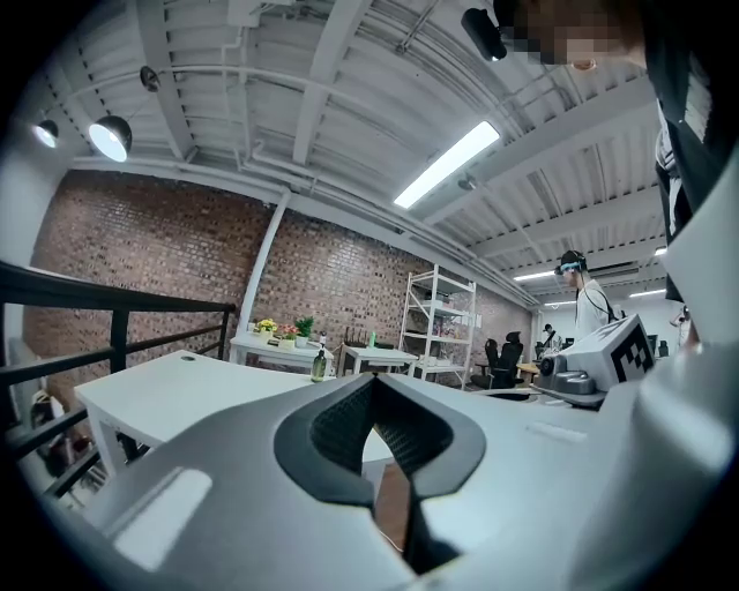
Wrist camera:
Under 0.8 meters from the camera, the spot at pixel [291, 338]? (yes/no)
no
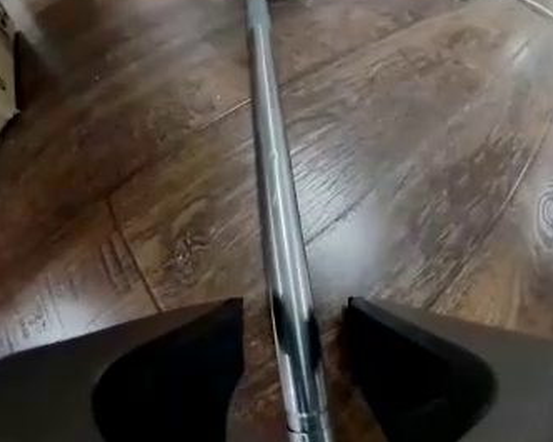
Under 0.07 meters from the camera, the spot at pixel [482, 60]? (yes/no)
no
